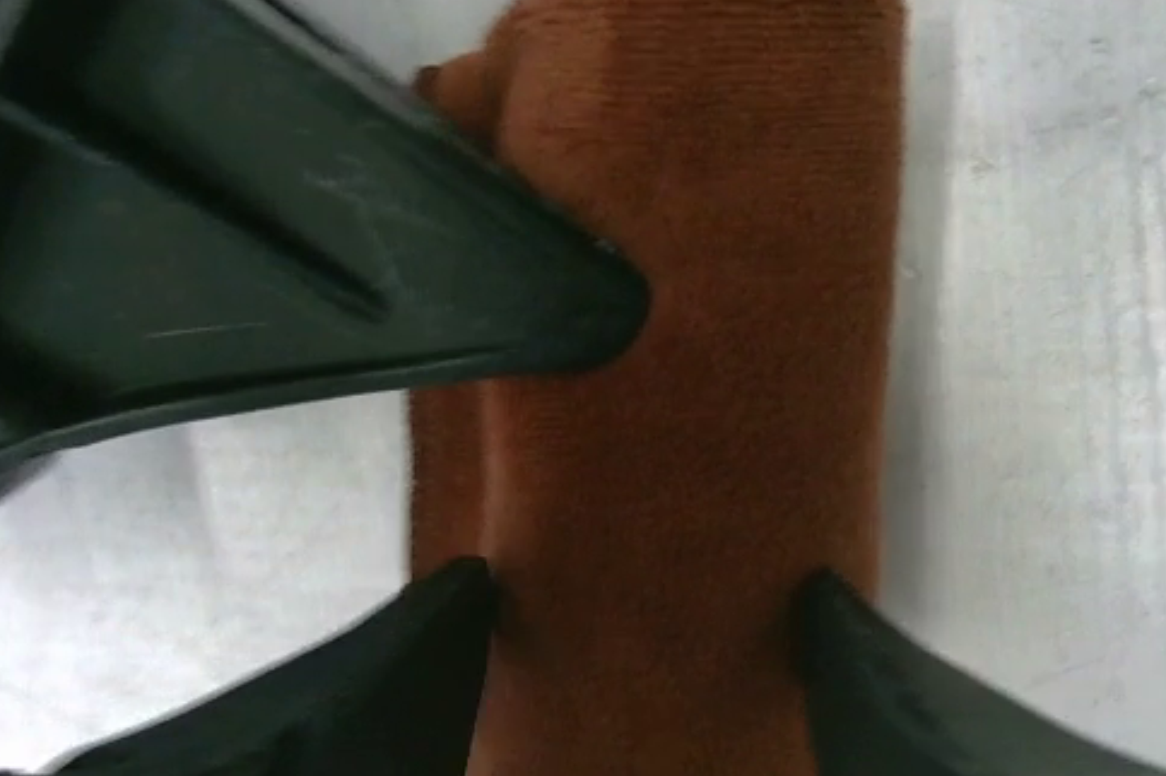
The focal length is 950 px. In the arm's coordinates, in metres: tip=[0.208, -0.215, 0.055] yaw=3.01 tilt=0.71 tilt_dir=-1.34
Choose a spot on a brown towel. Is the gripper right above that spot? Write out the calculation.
Brown towel: at (704, 104)
Spot straight below the gripper: (642, 587)
Error right in the image ≈ 0.010 m
Error up in the image ≈ 0.071 m
Image right, in the arm's axes = (cos(yaw), sin(yaw)) = (cos(3.01), sin(3.01)) = (-0.991, 0.131)
Image up, in the arm's axes = (-sin(yaw), cos(yaw)) = (-0.131, -0.991)
Move = error right × image right + error up × image up = 0.010 × (-0.991, 0.131) + 0.071 × (-0.131, -0.991) = (-0.019, -0.069) m
New position = tip + move = (0.208, -0.215) + (-0.019, -0.069) = (0.189, -0.284) m
Length of the move = √((-0.019)² + (-0.069)²) = 0.072 m
Lined up (within 0.02 m)? 0.072 ≥ 0.02, so no
